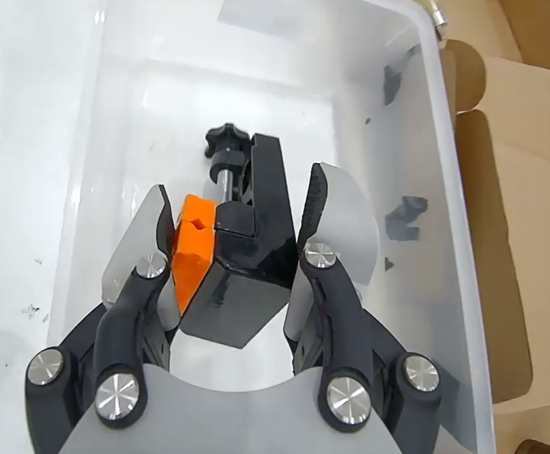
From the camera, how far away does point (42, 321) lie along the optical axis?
17.9 cm

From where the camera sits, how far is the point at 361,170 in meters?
0.259

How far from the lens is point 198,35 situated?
0.212 meters

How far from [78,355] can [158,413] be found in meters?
0.032

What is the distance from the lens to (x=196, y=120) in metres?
0.227

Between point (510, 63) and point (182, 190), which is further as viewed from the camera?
point (510, 63)

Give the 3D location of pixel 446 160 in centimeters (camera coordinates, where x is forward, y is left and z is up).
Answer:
(19.3, -10.2, 3.9)

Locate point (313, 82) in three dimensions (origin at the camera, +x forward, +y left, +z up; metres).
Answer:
(0.267, -0.032, 0.125)

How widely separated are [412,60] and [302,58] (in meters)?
0.084

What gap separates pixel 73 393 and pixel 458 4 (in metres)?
0.530

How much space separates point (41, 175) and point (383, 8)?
25.0cm

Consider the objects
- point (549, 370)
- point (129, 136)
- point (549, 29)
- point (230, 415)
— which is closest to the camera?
point (230, 415)

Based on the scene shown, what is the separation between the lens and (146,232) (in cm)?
10.0

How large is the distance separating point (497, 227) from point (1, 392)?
0.295 metres

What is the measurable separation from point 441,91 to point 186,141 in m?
0.177

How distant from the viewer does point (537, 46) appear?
397 mm

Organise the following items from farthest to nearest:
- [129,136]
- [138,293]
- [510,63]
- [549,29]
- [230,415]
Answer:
[549,29]
[510,63]
[129,136]
[138,293]
[230,415]

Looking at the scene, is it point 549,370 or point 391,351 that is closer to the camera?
point 391,351

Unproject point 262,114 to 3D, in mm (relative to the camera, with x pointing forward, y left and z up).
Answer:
(248, 12, 89)

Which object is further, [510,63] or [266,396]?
[510,63]

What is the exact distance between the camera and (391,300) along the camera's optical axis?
0.228 meters

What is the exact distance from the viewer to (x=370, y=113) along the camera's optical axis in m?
0.252

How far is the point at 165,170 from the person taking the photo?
214mm
